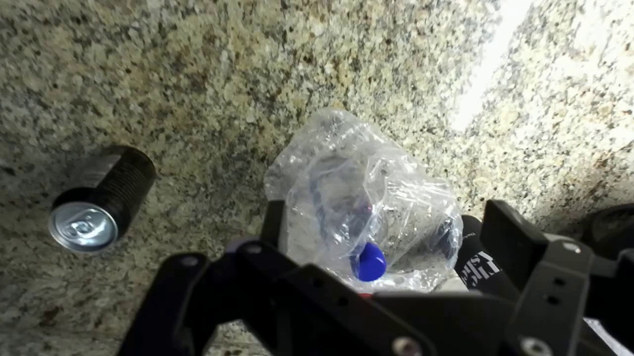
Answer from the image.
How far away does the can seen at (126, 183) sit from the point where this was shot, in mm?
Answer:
about 353 millimeters
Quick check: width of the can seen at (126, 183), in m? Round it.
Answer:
about 0.06 meters
